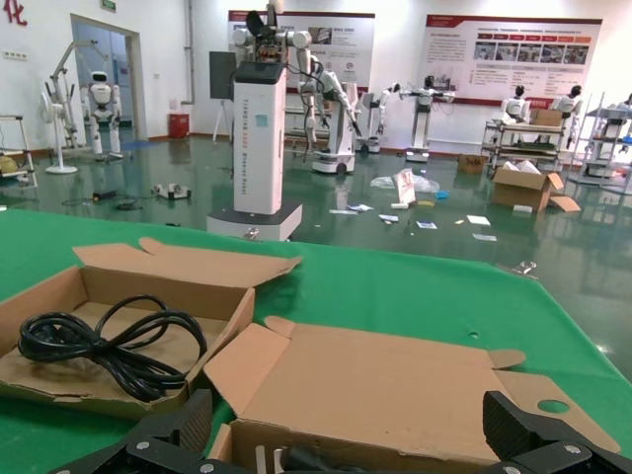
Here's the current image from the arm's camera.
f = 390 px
Determine whether pixel <184, 288> is located at a distance greater than 1.1 meters from the camera.
a) No
b) Yes
a
Depth of pixel <463, 438> from the viewer?
a) 0.3 meters
b) 0.5 meters
a
How far are pixel <463, 438> and pixel <607, 170> from each other?
a) 6.2 meters
b) 1.5 meters
c) 0.8 meters
d) 3.1 meters
a
Say the depth of pixel <454, 135>.
a) 9.3 meters
b) 13.9 meters
c) 6.3 meters
d) 4.2 meters
c
How far away from the viewer does pixel <276, 98> sit?
a) 1.5 meters
b) 2.4 meters
b
Pixel <607, 170> closer than 9 meters to the lens?
a) No
b) Yes
b
